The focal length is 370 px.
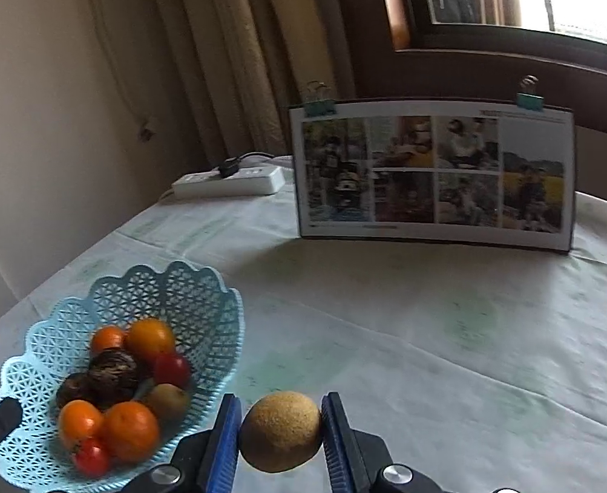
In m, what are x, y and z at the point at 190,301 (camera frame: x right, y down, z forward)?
(-0.092, 0.044, 0.293)

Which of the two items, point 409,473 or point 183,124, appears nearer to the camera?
point 409,473

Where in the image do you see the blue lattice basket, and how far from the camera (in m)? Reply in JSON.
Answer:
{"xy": [200, 298], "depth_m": 0.286}

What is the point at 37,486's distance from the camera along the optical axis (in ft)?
0.464

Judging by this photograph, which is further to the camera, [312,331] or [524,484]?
[312,331]

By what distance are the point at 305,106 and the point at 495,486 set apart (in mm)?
363

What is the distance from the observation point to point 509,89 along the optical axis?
1.961 ft

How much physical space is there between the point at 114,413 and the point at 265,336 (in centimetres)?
13.3

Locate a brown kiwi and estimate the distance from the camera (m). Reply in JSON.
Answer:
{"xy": [280, 438], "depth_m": 0.098}

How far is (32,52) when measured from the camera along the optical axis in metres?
0.570

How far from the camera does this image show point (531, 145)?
302 mm

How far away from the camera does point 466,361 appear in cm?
23.1

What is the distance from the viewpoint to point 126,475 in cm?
17.5

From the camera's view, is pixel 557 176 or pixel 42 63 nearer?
pixel 557 176

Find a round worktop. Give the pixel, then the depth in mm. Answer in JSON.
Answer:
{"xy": [497, 371], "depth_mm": 218}

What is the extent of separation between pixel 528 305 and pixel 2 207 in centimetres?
89.1

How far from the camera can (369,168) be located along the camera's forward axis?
366 mm

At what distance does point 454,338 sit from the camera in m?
0.251

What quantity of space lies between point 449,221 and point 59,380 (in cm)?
39.3

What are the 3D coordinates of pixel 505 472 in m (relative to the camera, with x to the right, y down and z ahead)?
(0.116, 0.119, 0.156)
